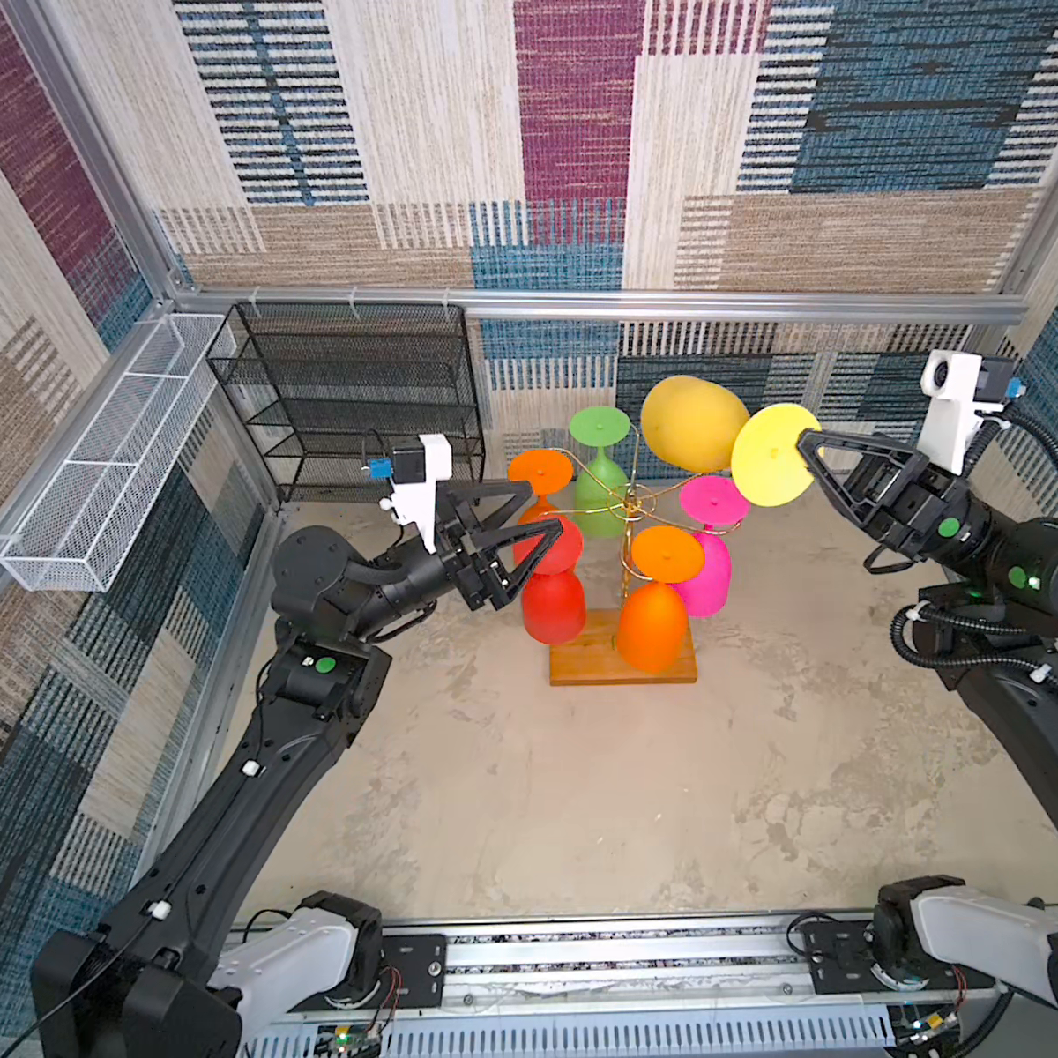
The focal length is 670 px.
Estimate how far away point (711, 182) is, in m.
0.863
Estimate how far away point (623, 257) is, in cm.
94.3
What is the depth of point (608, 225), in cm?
90.4
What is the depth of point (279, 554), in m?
0.496
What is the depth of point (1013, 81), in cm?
78.4
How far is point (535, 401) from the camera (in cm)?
114.4
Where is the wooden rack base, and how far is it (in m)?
(584, 660), 0.994 m
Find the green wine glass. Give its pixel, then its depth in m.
(599, 510), 0.771 m
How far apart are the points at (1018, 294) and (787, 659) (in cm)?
61.9
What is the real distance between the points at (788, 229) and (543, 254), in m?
0.338
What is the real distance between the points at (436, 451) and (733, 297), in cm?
64.8
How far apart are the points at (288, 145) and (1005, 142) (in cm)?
88.8
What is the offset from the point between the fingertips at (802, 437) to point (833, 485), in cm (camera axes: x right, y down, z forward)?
2.4, 3.5, 0.4
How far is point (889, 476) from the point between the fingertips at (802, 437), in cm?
7.0
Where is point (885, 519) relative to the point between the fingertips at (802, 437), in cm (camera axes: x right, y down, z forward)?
5.6, 6.1, -1.0
